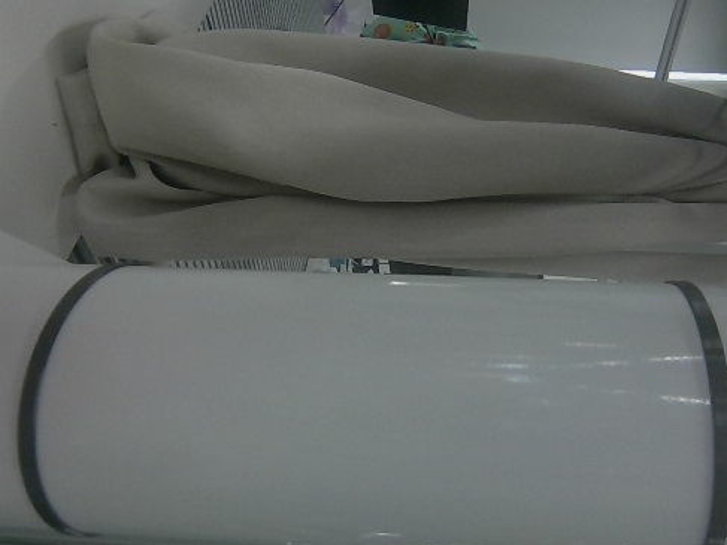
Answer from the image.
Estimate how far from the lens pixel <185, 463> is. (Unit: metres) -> around 0.276 metres
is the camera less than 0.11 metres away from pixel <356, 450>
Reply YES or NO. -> NO
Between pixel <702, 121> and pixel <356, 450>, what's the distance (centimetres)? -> around 56.9 centimetres
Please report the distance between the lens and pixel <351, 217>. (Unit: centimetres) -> around 64.6 centimetres
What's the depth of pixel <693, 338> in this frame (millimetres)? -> around 258 millimetres
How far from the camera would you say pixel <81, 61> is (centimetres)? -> around 66.7 centimetres
